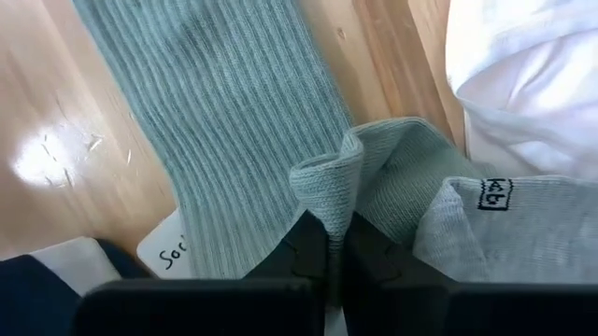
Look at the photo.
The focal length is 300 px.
I'd like the distance from the camera to pixel x=506, y=180. In meters, please. -> 0.095 metres
What is the depth value of pixel x=61, y=224 in meters? -> 0.151 metres
Check whether the distance from the camera to pixel x=481, y=210 is below 0.055 metres. -> No
Less than 0.07 metres from the camera: is that where pixel x=462, y=300 is? -> Yes
How far does the camera sit from pixel x=414, y=272 in meters? -> 0.061 metres
Estimate how far from the lens pixel x=117, y=77 is. In meters, please. -> 0.120 metres
